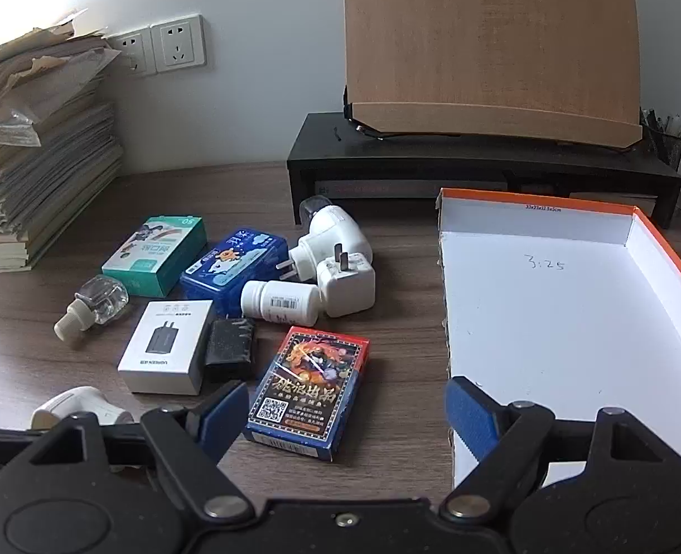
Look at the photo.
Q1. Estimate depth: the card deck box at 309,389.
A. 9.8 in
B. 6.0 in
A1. A.

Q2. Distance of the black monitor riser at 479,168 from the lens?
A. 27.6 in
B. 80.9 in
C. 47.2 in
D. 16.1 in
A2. D.

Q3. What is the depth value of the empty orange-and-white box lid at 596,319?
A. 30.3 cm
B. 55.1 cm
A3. A.

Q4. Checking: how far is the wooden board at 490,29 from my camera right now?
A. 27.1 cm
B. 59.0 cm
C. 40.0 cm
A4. C.

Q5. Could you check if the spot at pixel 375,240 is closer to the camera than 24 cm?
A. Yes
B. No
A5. B.

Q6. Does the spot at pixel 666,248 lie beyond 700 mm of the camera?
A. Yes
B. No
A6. B.

